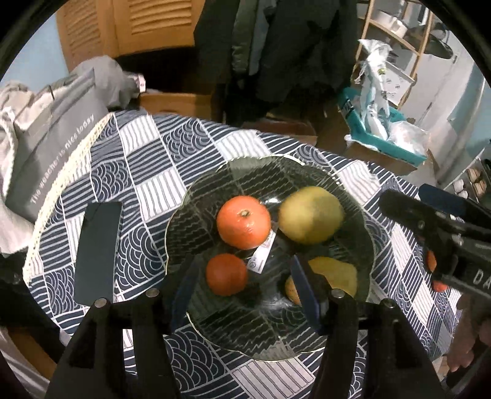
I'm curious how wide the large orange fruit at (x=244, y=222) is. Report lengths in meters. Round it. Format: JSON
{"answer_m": 0.06}
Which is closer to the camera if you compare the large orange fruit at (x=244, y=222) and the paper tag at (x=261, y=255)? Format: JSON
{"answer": "large orange fruit"}
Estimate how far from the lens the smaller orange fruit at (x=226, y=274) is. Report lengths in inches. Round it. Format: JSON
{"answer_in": 7}
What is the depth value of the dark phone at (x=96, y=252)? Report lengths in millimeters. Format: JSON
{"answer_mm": 197}
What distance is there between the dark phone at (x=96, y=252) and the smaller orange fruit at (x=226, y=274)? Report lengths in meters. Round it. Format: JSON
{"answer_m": 0.19}
